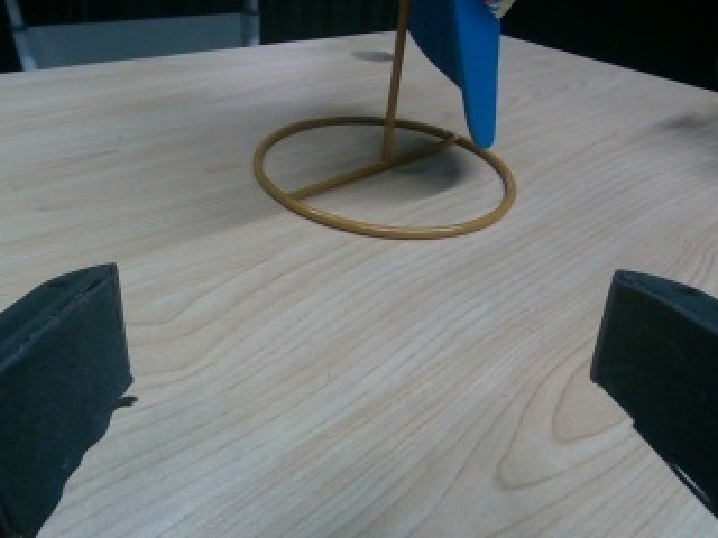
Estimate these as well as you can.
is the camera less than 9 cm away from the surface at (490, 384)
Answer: No.
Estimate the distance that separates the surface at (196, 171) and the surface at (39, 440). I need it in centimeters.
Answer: ~24.1 cm.
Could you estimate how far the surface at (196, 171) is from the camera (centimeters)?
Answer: ~28.2 cm.
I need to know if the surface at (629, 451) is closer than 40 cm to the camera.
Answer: Yes.
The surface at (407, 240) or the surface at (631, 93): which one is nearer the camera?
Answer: The surface at (407, 240).
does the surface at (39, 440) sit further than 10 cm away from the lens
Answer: No.
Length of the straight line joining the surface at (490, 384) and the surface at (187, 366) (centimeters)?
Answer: ~10.7 cm.
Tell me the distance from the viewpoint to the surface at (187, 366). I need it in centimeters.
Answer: ~16.6 cm.
